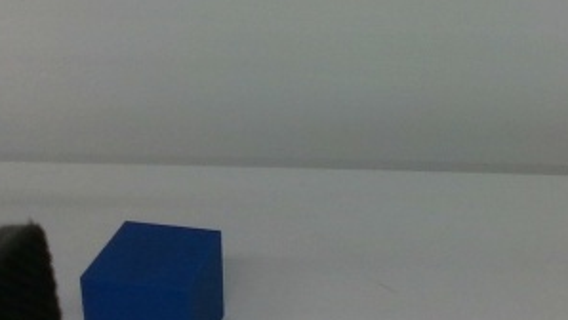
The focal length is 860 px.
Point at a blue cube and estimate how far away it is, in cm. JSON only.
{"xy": [155, 275], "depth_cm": 40.6}
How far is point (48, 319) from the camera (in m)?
0.118
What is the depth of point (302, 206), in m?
0.564
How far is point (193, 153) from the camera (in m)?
0.657
